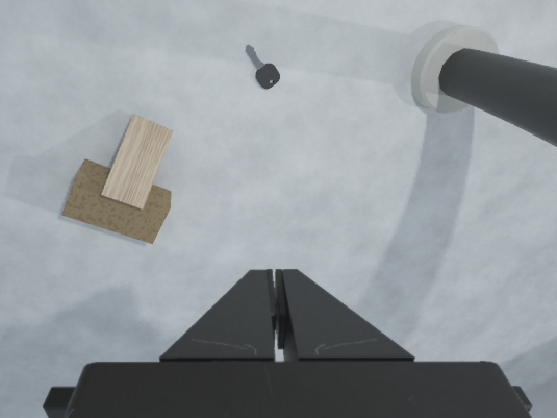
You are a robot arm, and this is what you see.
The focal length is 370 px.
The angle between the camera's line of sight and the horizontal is 56°.
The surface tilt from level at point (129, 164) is 31°.
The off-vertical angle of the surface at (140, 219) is 90°.
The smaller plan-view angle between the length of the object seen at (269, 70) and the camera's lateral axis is 57°.
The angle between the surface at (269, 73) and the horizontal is 0°.
